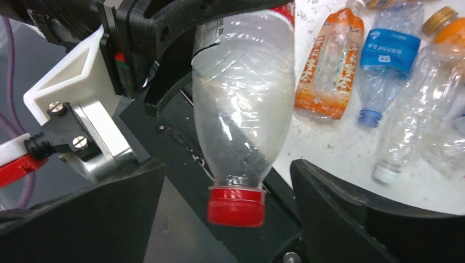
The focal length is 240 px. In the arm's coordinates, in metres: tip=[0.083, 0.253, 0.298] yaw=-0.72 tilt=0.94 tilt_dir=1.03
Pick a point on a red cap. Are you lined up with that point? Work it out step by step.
Red cap: pixel (236, 205)
Where the gripper would land, going straight down: (225, 160)
Gap right in the picture: about 0.012 m
Gap up in the picture: about -0.021 m
Picture right, in the arm's axes = (cos(yaw), sin(yaw)) = (cos(-0.72), sin(-0.72)) = (0.752, -0.659)
Picture up, in the arm's axes = (-sin(yaw), cos(yaw)) = (0.659, 0.752)
Move = gap right * picture right + gap up * picture up = 0.012 * (0.752, -0.659) + (-0.021) * (0.659, 0.752) = (-0.005, -0.024) m
New position = tip + move = (0.083, 0.253) + (-0.005, -0.024) = (0.078, 0.229) m
Distance to move = sqrt((-0.005)^2 + (-0.024)^2) = 0.025 m
Lined up (within 0.02 m)? 0.025 >= 0.02, so no
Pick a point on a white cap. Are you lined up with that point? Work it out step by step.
White cap: pixel (383, 173)
Where the gripper would land, going straight down: (225, 160)
Gap right in the picture: about 0.186 m
Gap up in the picture: about -0.038 m
Picture right, in the arm's axes = (cos(yaw), sin(yaw)) = (cos(-0.72), sin(-0.72)) = (0.752, -0.659)
Picture up, in the arm's axes = (-sin(yaw), cos(yaw)) = (0.659, 0.752)
Move = gap right * picture right + gap up * picture up = 0.186 * (0.752, -0.659) + (-0.038) * (0.659, 0.752) = (0.115, -0.151) m
New position = tip + move = (0.083, 0.253) + (0.115, -0.151) = (0.198, 0.102) m
Distance to move = sqrt(0.115^2 + (-0.151)^2) = 0.190 m
Lined up (within 0.02 m)? 0.190 >= 0.02, so no
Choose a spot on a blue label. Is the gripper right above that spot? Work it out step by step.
Blue label: pixel (391, 46)
Where the gripper would land, going straight down: (225, 160)
Gap right in the picture: about 0.201 m
Gap up in the picture: about 0.162 m
Picture right, in the arm's axes = (cos(yaw), sin(yaw)) = (cos(-0.72), sin(-0.72)) = (0.752, -0.659)
Picture up, in the arm's axes = (-sin(yaw), cos(yaw)) = (0.659, 0.752)
Move = gap right * picture right + gap up * picture up = 0.201 * (0.752, -0.659) + 0.162 * (0.659, 0.752) = (0.258, -0.011) m
New position = tip + move = (0.083, 0.253) + (0.258, -0.011) = (0.341, 0.242) m
Distance to move = sqrt(0.258^2 + (-0.011)^2) = 0.258 m
Lined up (within 0.02 m)? 0.258 >= 0.02, so no
